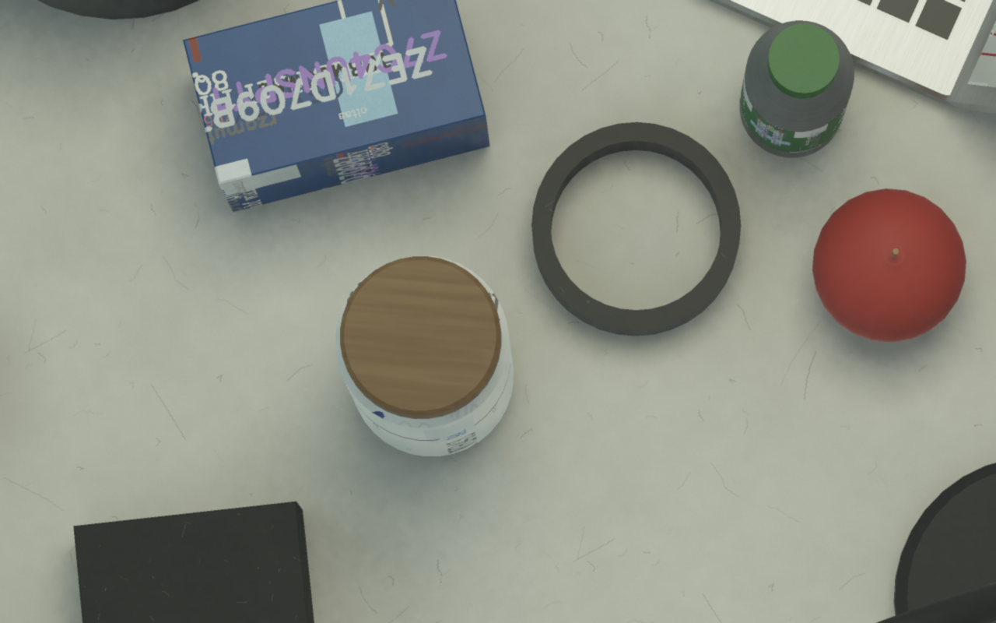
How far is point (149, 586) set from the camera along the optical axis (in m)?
1.858

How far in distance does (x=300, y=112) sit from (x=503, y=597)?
23.6cm

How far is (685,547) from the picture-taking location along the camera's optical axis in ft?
6.231

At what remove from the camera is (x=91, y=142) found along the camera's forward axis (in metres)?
1.930

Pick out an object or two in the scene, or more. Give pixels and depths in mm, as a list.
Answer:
- jar (426, 355): 1769 mm
- bottle (796, 88): 1814 mm

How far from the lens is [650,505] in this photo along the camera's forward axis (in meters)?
1.902

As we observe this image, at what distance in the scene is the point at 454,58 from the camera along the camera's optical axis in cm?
185.3

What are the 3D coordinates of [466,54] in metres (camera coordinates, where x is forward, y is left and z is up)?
(1.853, 0.014, 0.112)

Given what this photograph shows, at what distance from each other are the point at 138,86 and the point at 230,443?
0.168 meters

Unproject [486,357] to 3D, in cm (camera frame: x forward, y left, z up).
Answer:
(176.9, 0.5, -1.9)

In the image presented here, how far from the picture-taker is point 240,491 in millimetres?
1907

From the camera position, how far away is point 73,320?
1.919 metres

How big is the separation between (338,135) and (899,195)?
24.7cm

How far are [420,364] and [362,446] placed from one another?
0.485 feet

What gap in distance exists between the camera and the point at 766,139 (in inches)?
74.66
